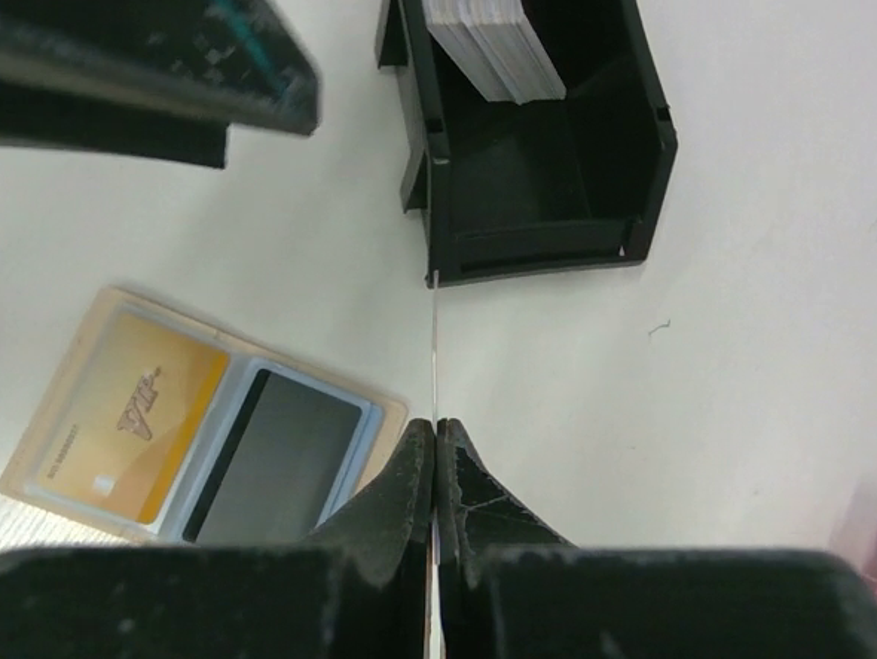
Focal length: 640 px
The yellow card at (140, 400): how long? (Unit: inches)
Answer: 3.4 in, roughly.
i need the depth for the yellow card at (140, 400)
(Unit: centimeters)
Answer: 29.6 cm.
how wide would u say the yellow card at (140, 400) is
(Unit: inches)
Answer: Maybe 2.3 in.
